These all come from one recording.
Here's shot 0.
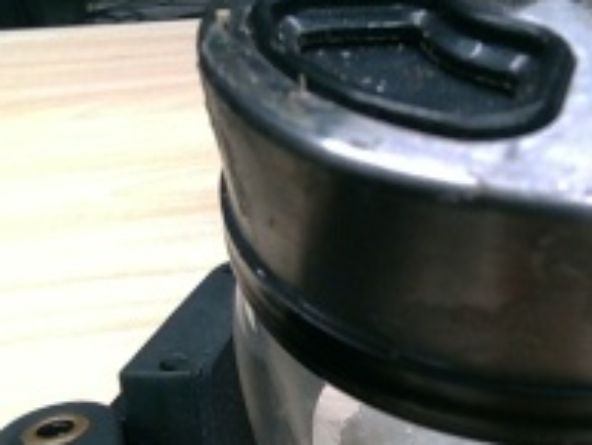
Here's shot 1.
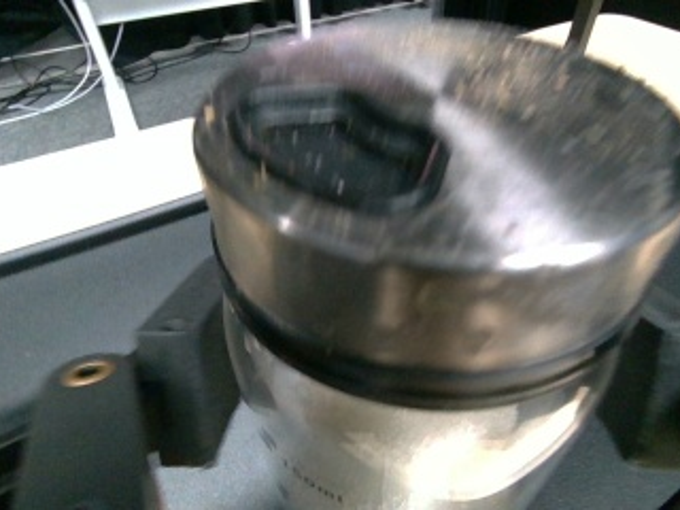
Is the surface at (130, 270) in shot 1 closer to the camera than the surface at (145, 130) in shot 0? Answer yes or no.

Yes

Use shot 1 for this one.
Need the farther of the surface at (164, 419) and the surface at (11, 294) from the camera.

surface at (11, 294)

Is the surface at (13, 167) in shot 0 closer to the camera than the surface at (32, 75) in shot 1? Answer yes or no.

Yes

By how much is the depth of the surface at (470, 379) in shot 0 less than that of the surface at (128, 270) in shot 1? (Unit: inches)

5.3

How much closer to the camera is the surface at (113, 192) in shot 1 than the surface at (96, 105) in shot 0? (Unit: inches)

4.8

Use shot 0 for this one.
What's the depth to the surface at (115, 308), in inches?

9.2

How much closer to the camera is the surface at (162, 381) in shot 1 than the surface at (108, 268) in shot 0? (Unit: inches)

7.0

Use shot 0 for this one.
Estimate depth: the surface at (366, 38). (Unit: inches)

2.3

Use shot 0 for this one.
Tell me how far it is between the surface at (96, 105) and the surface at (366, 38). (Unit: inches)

12.5

